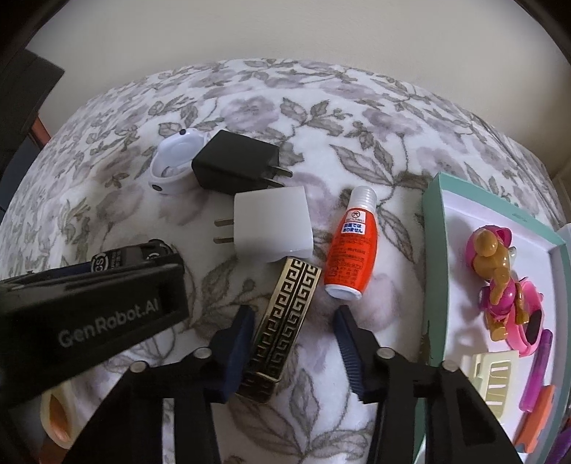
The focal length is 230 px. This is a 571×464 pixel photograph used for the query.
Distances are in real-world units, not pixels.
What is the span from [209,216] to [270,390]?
0.119 meters

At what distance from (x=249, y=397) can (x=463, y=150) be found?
1.016 ft

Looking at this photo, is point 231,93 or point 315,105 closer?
point 315,105

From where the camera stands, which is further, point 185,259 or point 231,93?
point 231,93

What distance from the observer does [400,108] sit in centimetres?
22.2

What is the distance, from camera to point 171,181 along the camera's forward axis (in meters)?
0.153

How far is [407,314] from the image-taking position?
0.381ft

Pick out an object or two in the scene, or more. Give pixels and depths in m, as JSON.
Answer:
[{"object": "white plug adapter", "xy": [272, 224], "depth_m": 0.120}, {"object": "teal-rimmed white tray", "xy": [433, 214], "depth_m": 0.128}, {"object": "black plug adapter", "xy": [233, 161], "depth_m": 0.143}, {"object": "white smartwatch", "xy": [173, 159], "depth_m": 0.174}, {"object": "orange bottle", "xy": [346, 250], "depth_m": 0.119}]

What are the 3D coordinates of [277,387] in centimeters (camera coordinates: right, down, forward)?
(-0.5, 8.4, 10.1)

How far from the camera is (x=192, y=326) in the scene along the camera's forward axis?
118mm

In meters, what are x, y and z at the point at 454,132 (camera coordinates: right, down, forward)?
(0.213, -0.134, 0.207)

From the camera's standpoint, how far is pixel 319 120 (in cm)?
20.4

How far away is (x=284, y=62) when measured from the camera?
29.6cm

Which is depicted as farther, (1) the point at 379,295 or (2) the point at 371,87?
(2) the point at 371,87

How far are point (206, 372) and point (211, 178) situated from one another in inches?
4.89

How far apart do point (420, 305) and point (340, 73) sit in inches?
12.79

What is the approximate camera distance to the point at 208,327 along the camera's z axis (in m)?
0.118

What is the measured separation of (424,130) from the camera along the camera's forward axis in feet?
0.664
